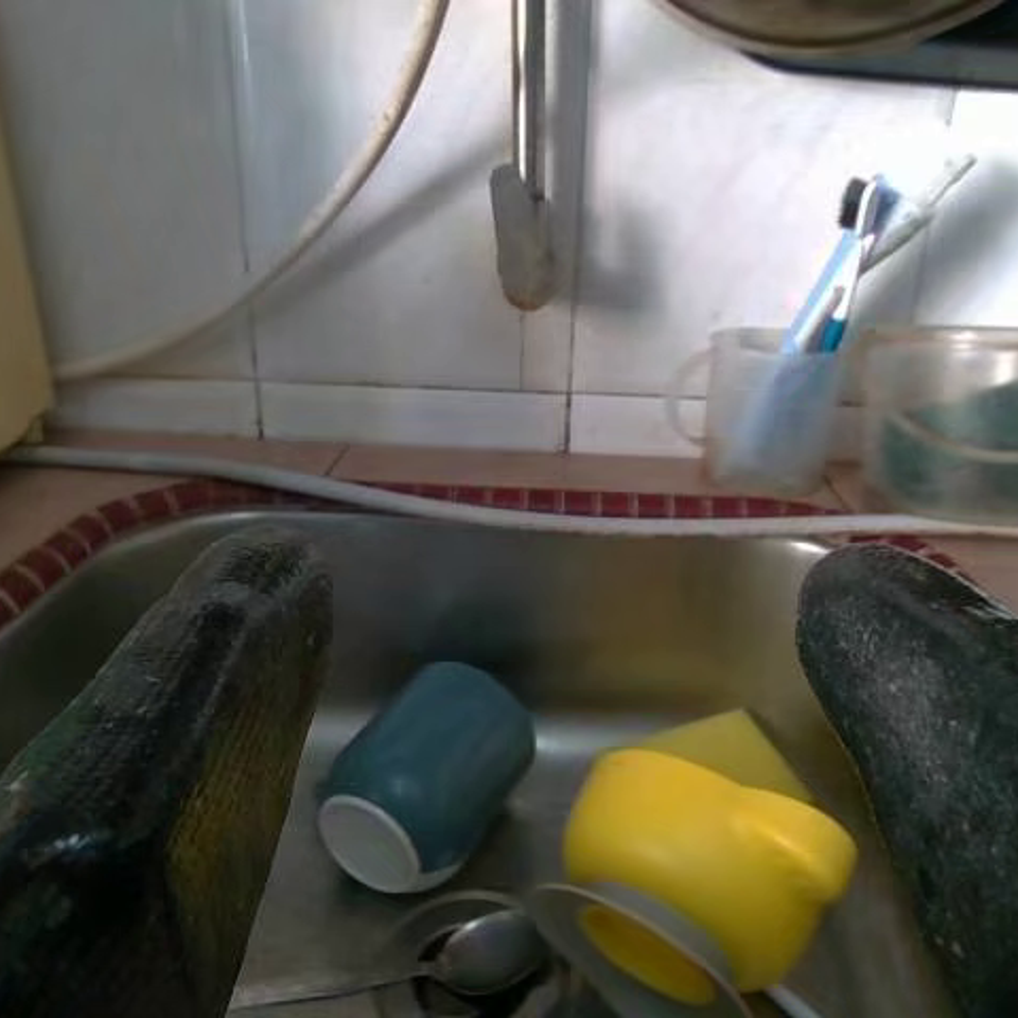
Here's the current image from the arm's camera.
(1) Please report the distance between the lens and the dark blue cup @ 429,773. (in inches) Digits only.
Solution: 15.2
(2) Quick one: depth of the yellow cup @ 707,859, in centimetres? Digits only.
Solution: 31.1
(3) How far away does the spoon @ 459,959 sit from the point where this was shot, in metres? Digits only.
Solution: 0.374
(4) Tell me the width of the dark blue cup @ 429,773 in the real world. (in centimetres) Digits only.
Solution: 7.8
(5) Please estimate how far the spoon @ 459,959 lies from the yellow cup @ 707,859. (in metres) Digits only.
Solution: 0.133
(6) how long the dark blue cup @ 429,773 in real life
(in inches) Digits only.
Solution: 4.4
